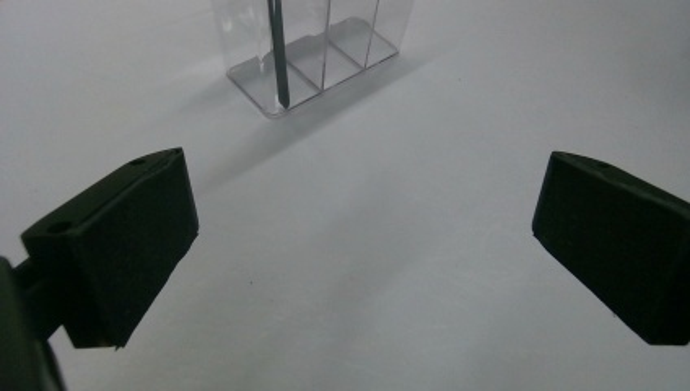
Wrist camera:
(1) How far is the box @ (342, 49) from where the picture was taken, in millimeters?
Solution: 228 mm
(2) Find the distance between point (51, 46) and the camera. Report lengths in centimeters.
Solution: 24.6 cm
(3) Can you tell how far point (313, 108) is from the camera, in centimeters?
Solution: 24.2 cm
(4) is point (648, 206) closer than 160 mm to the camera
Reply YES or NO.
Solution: YES
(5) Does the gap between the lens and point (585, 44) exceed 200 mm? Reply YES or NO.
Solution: YES
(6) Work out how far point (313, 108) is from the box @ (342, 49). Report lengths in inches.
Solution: 1.7 in
